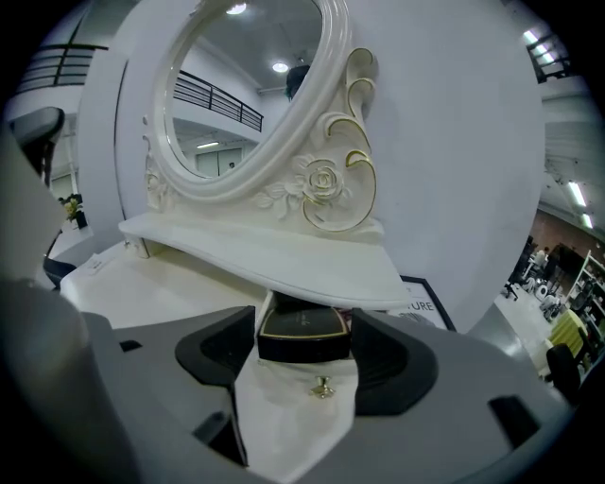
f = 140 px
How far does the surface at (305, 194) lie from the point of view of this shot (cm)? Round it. Somewhere near 21 cm.
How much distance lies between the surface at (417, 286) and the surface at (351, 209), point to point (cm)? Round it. 24 cm or so.
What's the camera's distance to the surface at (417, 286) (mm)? Depth: 258 mm.
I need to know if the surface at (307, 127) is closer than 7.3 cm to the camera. no
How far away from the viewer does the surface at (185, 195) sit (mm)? I'd say 277 mm.
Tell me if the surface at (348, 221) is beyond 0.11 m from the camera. yes
